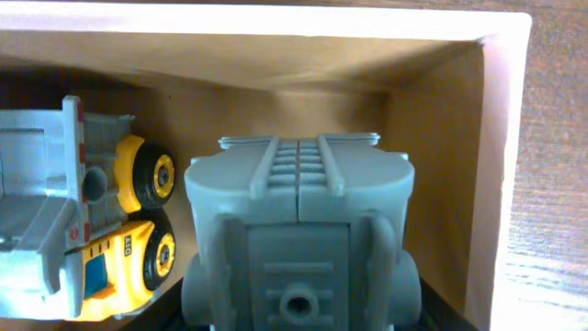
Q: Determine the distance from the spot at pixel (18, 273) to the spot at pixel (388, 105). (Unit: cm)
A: 17 centimeters.
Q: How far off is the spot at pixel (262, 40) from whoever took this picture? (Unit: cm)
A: 8 centimeters.
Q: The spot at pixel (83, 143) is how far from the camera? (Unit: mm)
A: 110 millimeters.
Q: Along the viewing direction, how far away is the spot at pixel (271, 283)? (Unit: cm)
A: 6 centimeters.
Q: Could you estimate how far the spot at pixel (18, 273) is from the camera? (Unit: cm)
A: 10 centimeters.
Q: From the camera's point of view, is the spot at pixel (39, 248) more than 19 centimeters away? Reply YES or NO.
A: NO.
